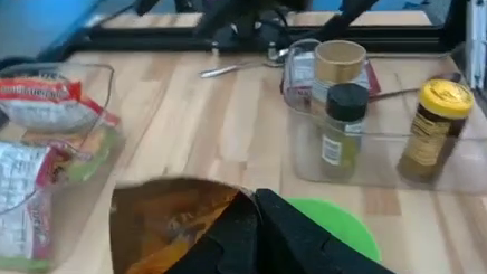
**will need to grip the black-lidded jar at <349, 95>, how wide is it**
4 centimetres

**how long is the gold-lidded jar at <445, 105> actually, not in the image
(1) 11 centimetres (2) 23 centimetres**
(1)

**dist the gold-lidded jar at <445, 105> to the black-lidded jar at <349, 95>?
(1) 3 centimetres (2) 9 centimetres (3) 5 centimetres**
(2)

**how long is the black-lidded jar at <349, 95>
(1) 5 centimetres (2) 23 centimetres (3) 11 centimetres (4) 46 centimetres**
(3)

